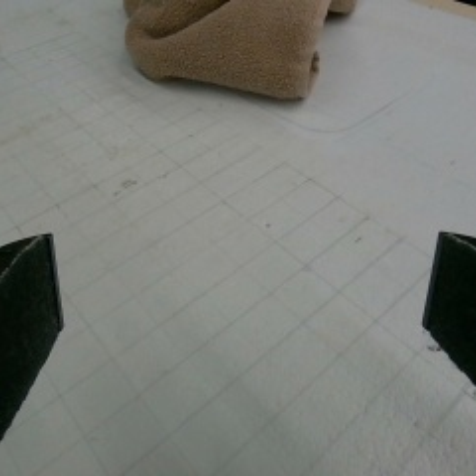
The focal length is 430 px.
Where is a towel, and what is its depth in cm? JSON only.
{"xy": [233, 38], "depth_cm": 27.6}
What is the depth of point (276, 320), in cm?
18.3
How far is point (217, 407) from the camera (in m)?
0.159
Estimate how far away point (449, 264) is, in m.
0.090
